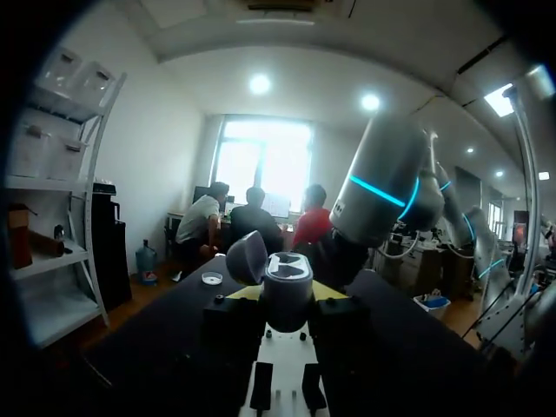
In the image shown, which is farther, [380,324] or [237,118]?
[237,118]

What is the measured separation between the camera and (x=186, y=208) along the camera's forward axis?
263.9cm

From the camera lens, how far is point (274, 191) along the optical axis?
2902 millimetres

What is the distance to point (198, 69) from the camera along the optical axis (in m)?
1.589

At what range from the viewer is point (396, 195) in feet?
0.658

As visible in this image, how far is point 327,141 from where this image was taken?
2852 millimetres

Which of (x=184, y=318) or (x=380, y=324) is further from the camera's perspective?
(x=380, y=324)

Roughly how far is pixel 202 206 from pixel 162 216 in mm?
804

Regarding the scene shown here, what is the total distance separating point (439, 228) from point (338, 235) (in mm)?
2729

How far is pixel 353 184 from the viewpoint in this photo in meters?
0.233

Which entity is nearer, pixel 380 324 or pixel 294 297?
pixel 294 297

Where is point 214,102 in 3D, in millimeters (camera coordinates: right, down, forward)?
(-1154, -1768, 2374)

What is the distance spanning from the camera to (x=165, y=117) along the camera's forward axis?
1.733 metres

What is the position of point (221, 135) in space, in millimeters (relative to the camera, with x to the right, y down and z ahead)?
(-1134, -1367, 2882)

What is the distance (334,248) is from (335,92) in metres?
2.478

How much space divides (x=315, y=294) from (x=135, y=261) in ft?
7.638

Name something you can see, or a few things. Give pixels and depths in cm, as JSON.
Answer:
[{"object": "case", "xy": [287, 280], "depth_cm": 8.2}]

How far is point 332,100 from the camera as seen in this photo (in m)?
2.188
